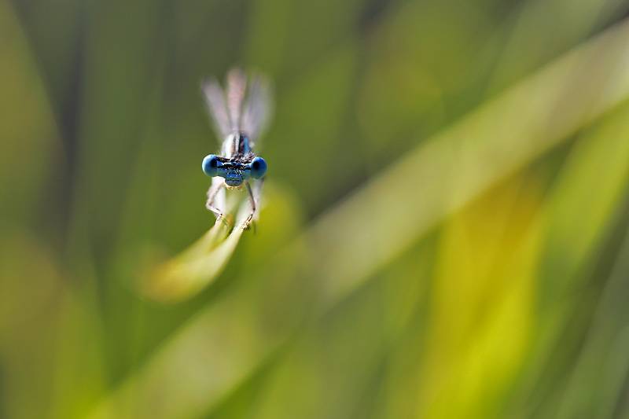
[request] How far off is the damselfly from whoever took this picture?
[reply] Its depth is about 54 millimetres.
